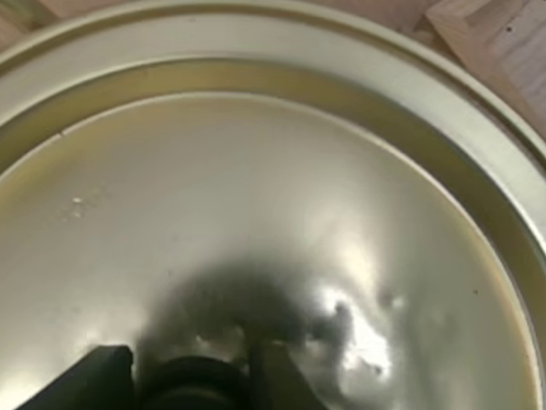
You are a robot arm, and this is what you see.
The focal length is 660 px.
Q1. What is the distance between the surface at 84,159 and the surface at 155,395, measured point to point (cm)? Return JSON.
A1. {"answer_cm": 5.3}

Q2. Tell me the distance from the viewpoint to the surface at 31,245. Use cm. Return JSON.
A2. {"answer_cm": 13.8}

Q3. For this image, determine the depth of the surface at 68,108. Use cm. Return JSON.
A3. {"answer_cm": 13.7}

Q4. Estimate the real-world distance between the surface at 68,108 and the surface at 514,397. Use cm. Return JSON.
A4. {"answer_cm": 10.9}

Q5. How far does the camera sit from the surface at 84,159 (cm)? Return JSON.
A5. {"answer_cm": 13.9}

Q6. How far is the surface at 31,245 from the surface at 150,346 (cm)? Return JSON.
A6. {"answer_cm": 3.3}

